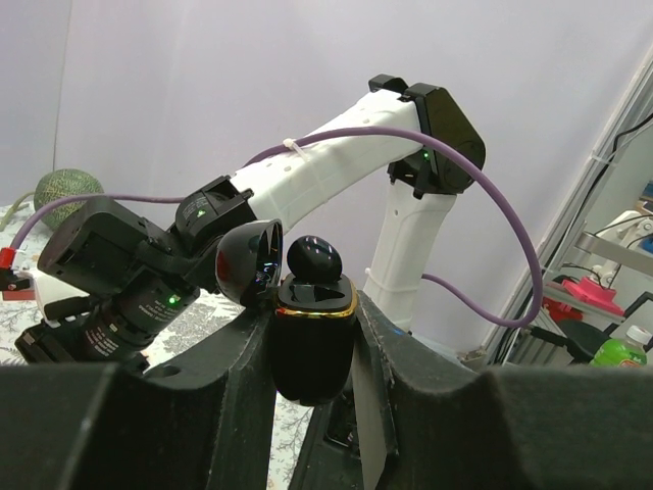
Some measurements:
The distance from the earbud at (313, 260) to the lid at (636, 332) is 74.5 centimeters.
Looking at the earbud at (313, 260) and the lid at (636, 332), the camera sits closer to the earbud.
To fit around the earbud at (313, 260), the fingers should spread 1.8 centimeters.
